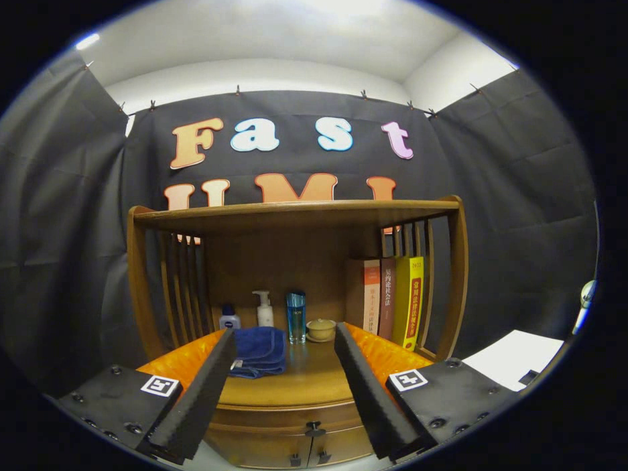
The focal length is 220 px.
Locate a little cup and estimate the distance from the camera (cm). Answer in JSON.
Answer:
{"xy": [322, 329], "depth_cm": 56.3}

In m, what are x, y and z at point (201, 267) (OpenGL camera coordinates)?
(-0.330, -0.109, -0.581)

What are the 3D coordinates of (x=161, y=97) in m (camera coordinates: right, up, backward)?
(-0.958, 1.104, -0.903)

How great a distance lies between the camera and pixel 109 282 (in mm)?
628

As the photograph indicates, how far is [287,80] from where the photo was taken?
42.77 inches

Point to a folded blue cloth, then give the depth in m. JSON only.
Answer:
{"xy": [258, 351], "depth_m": 0.413}

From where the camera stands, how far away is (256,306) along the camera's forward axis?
628mm

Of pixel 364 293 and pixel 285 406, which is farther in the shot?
pixel 364 293

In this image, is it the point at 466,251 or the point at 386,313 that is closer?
the point at 466,251

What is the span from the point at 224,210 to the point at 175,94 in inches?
55.71

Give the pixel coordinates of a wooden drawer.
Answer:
(287, 422)

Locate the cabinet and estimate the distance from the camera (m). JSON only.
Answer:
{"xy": [279, 394], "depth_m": 0.314}

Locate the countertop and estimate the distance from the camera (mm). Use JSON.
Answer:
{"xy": [307, 377], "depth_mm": 387}

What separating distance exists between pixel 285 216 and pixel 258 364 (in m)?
0.36

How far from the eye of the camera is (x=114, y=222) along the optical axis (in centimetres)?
71.6

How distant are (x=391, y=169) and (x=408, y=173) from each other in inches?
4.36

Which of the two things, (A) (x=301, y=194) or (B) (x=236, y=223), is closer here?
(B) (x=236, y=223)

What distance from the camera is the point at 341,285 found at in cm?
68.4

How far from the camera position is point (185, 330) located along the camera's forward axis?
39.0cm

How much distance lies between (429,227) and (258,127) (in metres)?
0.92

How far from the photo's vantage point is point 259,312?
59.8cm

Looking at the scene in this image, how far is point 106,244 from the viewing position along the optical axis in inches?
26.09

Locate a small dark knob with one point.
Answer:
(316, 432)
